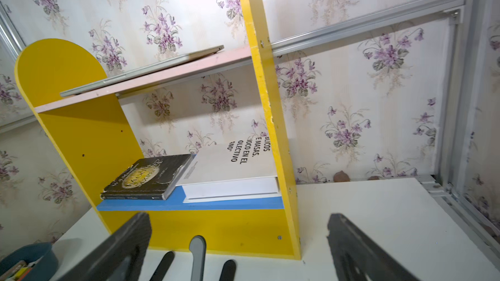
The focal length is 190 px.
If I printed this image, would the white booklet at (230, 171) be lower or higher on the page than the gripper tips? higher
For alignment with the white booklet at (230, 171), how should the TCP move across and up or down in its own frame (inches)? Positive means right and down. [-0.4, 7.3]
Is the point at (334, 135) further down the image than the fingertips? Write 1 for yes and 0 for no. 0
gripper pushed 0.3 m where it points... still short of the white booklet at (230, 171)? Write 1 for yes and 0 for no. 0
